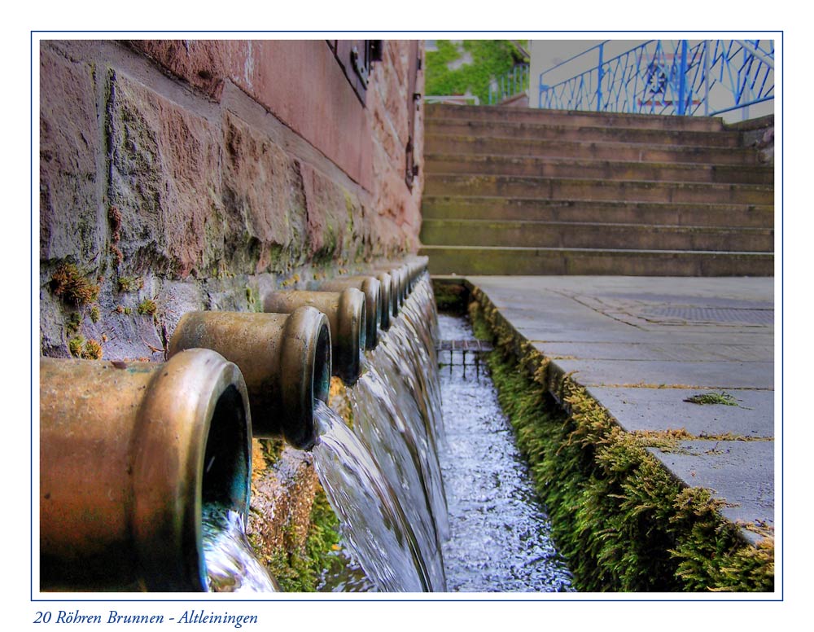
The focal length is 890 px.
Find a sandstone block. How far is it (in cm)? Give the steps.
Location: (69, 160)
Endpoints: (63, 57), (72, 257)
Apparent size = √((72 − 63)² + (257 − 57)²) = 200 px
Actual size ≈ 30.0 cm
Depth = focal length × actual size ÷ apparent size = 890 × 30.0 ÷ 200 = 133.5 cm
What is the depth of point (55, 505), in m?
1.051
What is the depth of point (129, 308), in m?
1.552
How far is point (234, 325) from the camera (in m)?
1.588
